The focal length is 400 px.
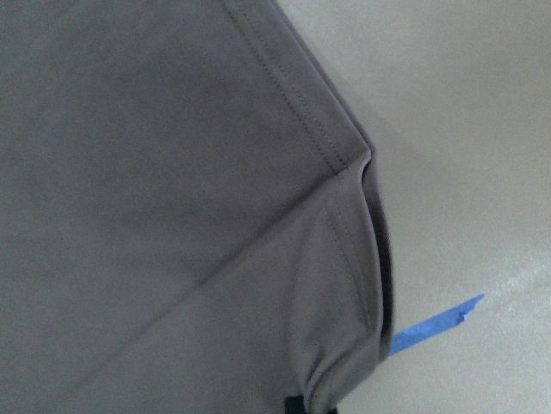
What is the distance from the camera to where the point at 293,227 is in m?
0.21

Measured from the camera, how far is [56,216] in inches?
8.98

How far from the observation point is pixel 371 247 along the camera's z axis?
202 millimetres

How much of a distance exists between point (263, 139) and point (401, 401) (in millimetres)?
163

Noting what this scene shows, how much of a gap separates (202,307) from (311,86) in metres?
0.13

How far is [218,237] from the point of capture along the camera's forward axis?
21.7 cm

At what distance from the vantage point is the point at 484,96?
19.6cm

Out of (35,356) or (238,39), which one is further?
(35,356)

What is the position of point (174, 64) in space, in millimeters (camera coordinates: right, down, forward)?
(-55, -76, 214)

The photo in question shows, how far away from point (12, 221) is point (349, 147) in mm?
197

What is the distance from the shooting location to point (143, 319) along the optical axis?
226 mm

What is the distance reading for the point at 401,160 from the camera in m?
0.20

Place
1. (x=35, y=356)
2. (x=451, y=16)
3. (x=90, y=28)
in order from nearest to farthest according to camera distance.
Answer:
1. (x=451, y=16)
2. (x=90, y=28)
3. (x=35, y=356)

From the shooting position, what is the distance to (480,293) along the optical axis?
0.684ft

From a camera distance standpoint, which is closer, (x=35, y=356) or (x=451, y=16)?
(x=451, y=16)

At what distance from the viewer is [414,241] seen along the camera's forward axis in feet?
0.68

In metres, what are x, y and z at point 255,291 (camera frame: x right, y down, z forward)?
(-0.011, 0.046, 0.213)

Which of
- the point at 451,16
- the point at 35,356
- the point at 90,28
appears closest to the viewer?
the point at 451,16

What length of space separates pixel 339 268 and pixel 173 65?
0.14 meters

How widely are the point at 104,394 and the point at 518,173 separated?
25.7 cm

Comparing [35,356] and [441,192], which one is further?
[35,356]

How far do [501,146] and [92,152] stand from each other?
0.22 metres

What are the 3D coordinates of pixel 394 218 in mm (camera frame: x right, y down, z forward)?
(62, 7, 208)
